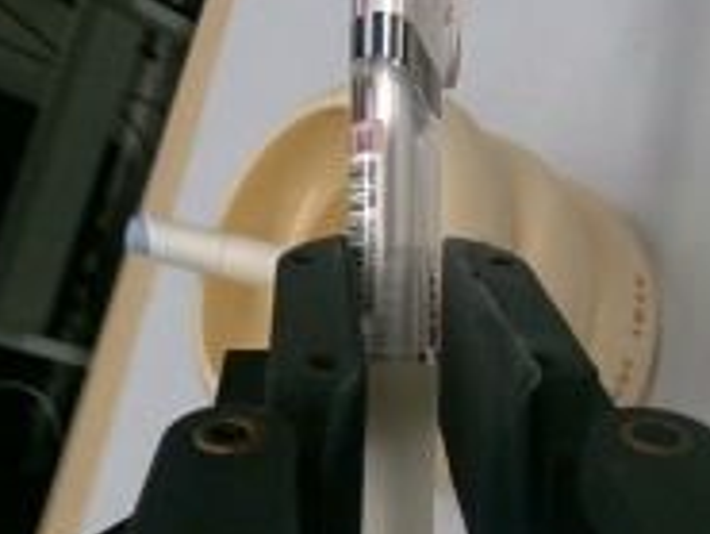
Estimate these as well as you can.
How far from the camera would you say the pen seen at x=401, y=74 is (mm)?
It's roughly 93 millimetres from the lens.
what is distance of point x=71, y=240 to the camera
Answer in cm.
Estimated at 184.1 centimetres.
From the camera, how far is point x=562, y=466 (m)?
It's about 0.077 metres away.
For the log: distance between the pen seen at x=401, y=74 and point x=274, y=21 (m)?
They're about 0.399 metres apart.
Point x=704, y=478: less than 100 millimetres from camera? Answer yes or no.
Yes.
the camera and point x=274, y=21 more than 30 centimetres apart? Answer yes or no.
Yes.
